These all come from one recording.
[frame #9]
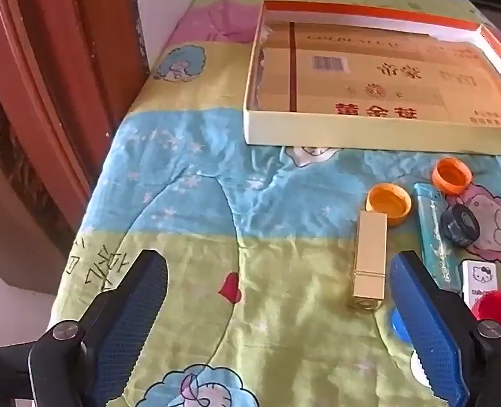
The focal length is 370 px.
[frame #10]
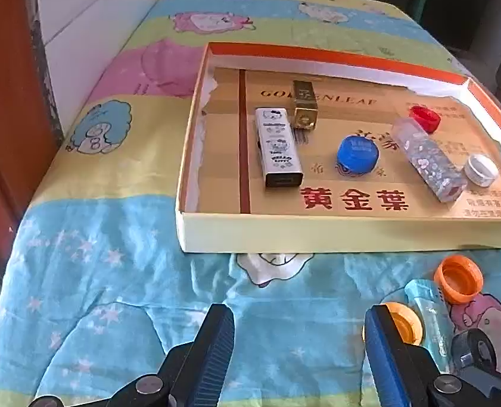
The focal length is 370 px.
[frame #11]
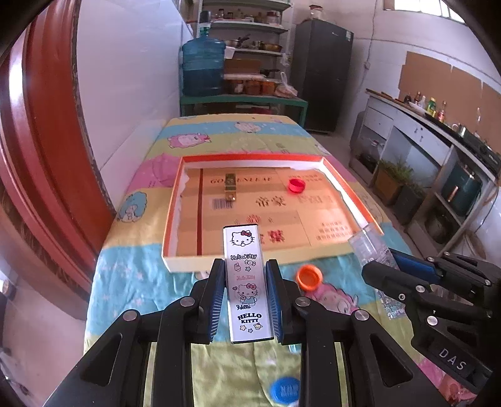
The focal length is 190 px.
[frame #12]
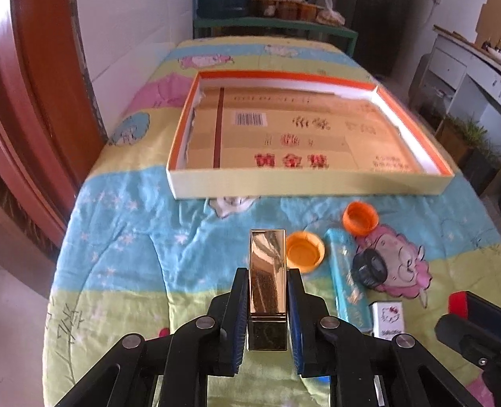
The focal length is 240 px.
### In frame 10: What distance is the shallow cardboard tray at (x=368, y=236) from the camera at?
The distance between the lens and the shallow cardboard tray at (x=368, y=236) is 198 mm.

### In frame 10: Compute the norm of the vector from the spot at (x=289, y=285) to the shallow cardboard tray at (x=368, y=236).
The estimated distance from the shallow cardboard tray at (x=368, y=236) to the spot at (x=289, y=285) is 52 mm.

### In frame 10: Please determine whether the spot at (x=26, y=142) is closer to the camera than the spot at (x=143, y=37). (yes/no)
yes

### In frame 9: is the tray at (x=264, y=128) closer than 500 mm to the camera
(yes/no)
yes

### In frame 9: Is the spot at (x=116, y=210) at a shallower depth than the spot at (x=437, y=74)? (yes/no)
yes

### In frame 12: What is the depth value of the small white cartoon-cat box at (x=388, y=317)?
The small white cartoon-cat box at (x=388, y=317) has a depth from the camera of 137 mm.

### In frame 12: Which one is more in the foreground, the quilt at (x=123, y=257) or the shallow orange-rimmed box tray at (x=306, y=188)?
In the comparison between the quilt at (x=123, y=257) and the shallow orange-rimmed box tray at (x=306, y=188), the closer to the camera is the quilt.

